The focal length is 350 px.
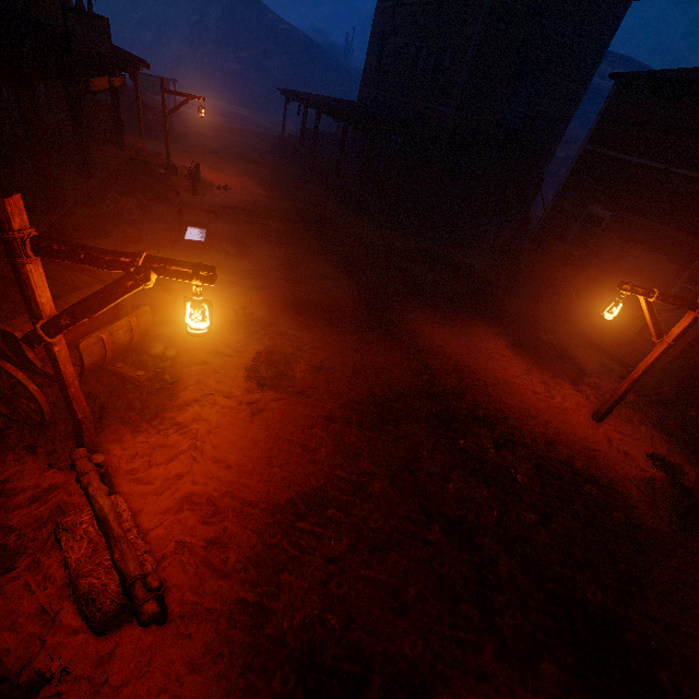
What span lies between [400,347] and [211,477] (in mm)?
5196

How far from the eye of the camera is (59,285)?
5.51m

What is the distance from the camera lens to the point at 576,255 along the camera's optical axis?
12.3 meters

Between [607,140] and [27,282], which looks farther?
[607,140]

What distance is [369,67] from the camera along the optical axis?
71.4 feet

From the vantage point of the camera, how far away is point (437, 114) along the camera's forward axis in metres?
16.9

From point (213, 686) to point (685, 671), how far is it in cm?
552

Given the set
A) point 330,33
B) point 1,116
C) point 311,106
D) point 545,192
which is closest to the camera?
point 1,116

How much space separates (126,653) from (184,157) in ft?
67.9

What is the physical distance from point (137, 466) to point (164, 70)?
211 ft

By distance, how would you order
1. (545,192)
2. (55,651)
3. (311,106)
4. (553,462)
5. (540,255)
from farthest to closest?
(545,192)
(311,106)
(540,255)
(553,462)
(55,651)

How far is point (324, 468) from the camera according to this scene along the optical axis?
5367mm

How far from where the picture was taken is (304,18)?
7638 cm

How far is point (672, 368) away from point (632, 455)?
4.95 m

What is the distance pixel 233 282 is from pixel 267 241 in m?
3.25

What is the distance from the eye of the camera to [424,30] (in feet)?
56.6

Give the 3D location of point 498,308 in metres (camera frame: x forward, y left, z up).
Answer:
(11.90, -5.08, 1.39)

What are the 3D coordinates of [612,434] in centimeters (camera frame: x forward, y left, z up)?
(771, -580, -187)

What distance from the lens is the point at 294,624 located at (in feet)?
12.3

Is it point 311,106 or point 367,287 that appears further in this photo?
point 311,106

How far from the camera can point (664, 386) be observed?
950 cm

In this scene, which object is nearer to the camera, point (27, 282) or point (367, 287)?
point (27, 282)

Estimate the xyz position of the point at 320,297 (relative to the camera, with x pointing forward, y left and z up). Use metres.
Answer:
(9.65, 0.80, 1.43)
